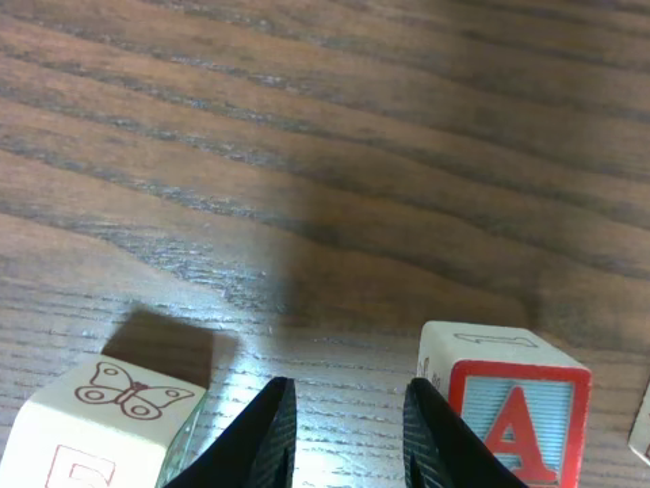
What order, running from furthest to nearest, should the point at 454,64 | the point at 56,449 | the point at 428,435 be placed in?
1. the point at 454,64
2. the point at 56,449
3. the point at 428,435

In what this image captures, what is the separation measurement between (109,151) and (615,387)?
0.487ft

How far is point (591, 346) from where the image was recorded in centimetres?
11.6

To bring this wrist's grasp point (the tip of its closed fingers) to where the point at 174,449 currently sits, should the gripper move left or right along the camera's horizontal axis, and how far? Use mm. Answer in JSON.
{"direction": "left", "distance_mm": 35}

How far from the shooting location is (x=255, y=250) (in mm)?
115

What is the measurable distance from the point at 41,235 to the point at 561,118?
13.7 centimetres

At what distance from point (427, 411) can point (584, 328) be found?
0.217ft

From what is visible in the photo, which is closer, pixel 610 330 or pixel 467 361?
pixel 467 361

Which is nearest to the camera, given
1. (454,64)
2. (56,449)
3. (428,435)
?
(428,435)

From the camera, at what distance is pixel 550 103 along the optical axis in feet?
0.36

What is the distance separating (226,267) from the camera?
11.5 centimetres

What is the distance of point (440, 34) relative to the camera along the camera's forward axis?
110 mm

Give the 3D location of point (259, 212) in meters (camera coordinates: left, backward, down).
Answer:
(0.017, -0.114, -0.008)

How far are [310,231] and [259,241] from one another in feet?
0.04

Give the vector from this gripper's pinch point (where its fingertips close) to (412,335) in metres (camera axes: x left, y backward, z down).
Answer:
(-0.020, -0.021, -0.009)

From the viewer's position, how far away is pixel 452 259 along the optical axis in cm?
11.4

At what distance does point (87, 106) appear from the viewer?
112 mm

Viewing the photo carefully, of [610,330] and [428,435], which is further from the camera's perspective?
[610,330]

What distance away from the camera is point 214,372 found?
11.7cm

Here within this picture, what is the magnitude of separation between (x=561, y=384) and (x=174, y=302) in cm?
9.3

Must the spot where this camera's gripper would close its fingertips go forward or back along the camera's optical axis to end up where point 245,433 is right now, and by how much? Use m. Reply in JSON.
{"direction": "back", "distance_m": 0.026}

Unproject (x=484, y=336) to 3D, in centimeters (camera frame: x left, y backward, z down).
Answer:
(-3.8, -10.4, 2.2)

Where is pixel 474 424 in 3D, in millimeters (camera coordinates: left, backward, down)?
(-30, -86, 36)

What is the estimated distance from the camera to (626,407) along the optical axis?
0.383 ft

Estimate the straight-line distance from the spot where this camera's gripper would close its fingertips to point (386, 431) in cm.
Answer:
3.2

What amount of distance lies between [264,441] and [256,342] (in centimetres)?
5.0

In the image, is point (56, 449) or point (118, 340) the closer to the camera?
point (56, 449)
